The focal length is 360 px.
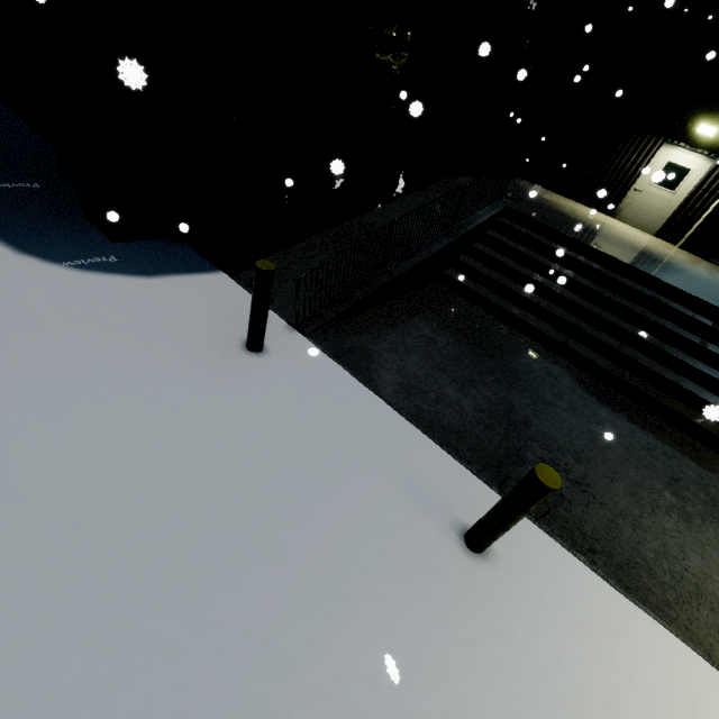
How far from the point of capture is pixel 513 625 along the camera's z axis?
293 cm

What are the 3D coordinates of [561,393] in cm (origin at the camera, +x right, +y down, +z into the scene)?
(332, 56, 593)

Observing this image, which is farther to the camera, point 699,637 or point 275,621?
point 699,637

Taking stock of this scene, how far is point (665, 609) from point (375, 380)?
3.76m

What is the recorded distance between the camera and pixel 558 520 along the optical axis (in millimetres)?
3957

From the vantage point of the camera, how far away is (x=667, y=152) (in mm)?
11438

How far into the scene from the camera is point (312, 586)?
2.72 meters

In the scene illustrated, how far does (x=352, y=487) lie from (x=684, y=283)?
9.01m

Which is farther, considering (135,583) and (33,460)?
(33,460)

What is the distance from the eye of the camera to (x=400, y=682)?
96.4 inches

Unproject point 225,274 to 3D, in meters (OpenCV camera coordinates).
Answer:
(-2.09, -1.32, 5.59)

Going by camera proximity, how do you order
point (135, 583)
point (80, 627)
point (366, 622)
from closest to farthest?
point (80, 627) < point (135, 583) < point (366, 622)

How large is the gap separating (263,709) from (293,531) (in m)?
1.07

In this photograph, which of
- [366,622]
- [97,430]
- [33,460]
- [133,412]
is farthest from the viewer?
[133,412]

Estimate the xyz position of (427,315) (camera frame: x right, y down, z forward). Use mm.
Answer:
(1255, -819, 6637)

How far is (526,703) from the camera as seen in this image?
2.56m

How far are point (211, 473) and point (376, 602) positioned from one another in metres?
1.72

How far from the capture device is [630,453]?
17.2 ft

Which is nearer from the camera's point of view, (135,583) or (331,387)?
(135,583)

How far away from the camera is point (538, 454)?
15.3 feet

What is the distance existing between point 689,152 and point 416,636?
15.5 m

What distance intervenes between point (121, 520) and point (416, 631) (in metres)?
2.36

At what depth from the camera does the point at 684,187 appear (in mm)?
11484
